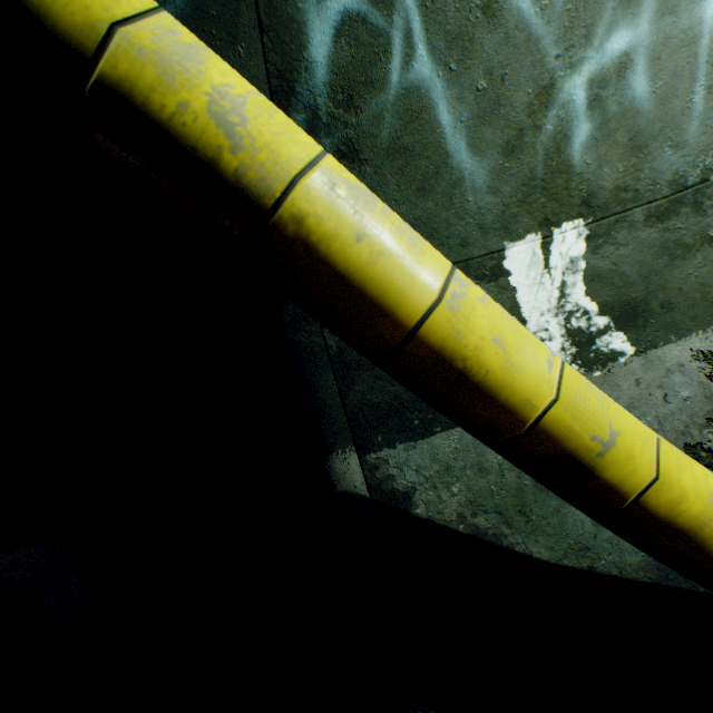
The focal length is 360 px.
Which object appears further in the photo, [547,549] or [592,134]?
[592,134]

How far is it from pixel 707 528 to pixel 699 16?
275 centimetres

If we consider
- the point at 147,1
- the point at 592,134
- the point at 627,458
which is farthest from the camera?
the point at 592,134

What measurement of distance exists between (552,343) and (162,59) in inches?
92.4

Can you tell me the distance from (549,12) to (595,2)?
262mm

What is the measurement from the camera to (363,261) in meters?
0.94

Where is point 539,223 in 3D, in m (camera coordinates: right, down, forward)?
(1.21, -0.88, 2.35)

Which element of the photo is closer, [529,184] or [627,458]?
[627,458]

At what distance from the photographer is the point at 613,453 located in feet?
3.76

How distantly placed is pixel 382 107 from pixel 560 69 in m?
1.11

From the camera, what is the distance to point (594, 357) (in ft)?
7.59

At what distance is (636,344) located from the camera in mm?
2309

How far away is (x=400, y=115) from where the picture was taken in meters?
2.03

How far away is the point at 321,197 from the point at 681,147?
8.94ft

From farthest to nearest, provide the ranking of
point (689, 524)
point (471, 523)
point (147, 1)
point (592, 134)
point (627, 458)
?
point (592, 134), point (471, 523), point (689, 524), point (627, 458), point (147, 1)

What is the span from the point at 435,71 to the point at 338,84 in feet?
1.85

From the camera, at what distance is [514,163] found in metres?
2.26

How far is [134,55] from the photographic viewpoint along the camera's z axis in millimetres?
801

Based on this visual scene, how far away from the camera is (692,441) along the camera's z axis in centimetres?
221

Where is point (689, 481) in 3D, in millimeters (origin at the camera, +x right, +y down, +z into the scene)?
(1161, 437, 1244)

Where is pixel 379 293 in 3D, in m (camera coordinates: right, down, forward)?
(0.06, -0.17, 0.97)

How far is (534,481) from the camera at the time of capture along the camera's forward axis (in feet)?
7.07

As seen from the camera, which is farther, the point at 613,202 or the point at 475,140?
the point at 613,202
